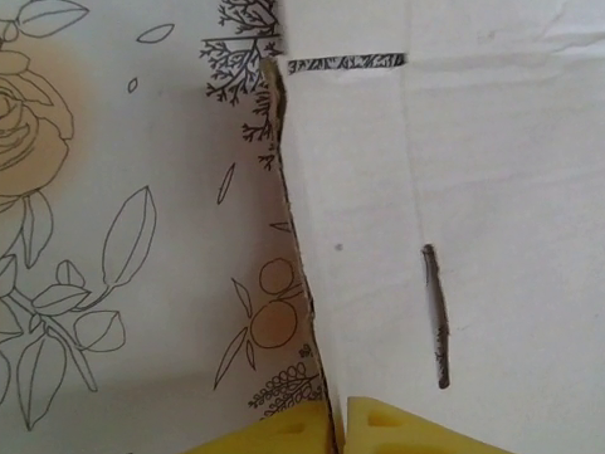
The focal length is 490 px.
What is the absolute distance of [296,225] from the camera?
112 millimetres

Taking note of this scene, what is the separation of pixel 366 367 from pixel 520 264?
5.7cm

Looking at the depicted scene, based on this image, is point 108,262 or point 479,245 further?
point 479,245

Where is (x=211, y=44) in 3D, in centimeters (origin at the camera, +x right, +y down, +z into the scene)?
(-1.8, -3.7, 10.3)

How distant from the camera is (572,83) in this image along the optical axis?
145mm

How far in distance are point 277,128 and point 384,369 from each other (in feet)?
0.21

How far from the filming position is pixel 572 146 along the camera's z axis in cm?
14.6

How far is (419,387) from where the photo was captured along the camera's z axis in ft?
0.42

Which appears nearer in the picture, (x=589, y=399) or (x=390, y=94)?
(x=390, y=94)

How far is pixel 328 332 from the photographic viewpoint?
11.7 cm

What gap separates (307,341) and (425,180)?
0.05 m

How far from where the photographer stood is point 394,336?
0.12 m

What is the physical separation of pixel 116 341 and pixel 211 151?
43 millimetres

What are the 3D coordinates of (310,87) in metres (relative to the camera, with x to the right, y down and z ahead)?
(0.002, -0.031, 0.112)

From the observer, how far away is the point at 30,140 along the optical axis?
0.299 ft

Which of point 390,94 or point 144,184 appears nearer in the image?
point 144,184

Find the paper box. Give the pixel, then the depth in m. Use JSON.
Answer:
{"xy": [525, 191], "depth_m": 0.140}

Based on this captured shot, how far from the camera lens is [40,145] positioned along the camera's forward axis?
0.09m
